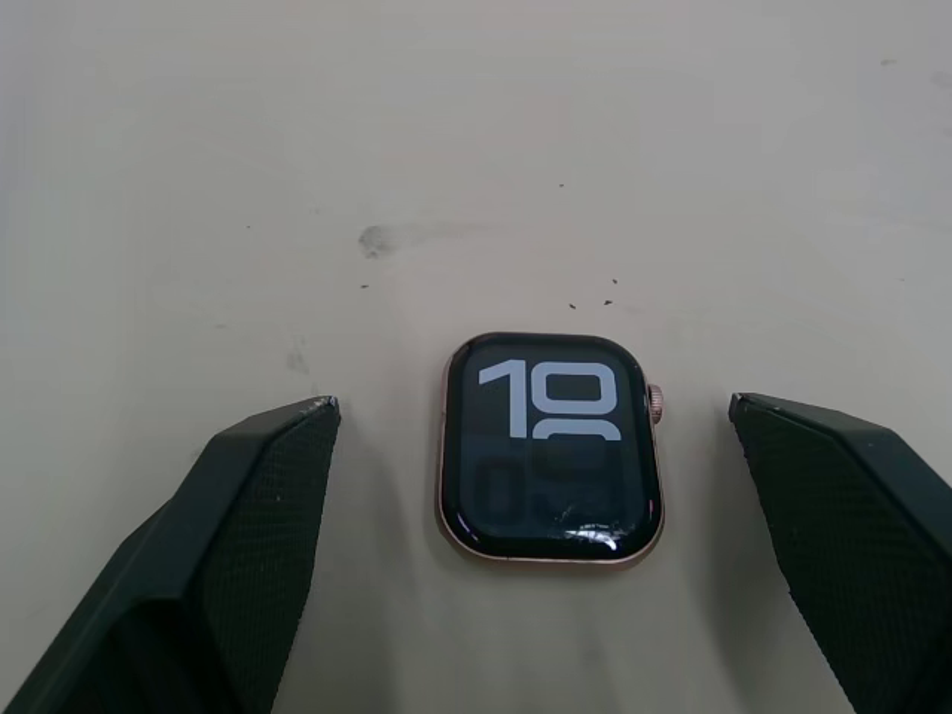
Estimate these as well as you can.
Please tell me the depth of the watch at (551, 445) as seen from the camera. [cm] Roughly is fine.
I'd say 10 cm.
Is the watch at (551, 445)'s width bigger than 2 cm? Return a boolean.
true
